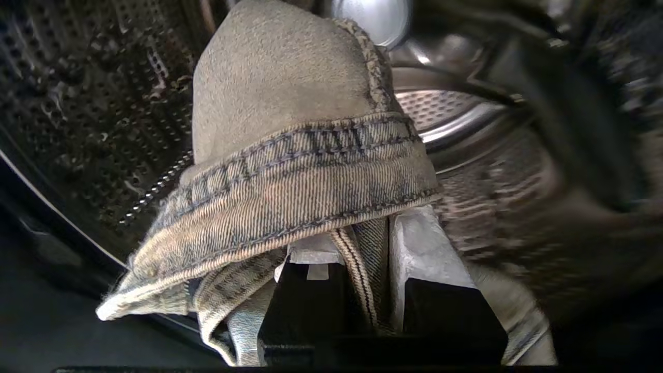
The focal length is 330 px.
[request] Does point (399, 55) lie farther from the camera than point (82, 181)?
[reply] Yep
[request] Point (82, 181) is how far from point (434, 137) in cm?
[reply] 46.2
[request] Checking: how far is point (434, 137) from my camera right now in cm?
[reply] 53.4
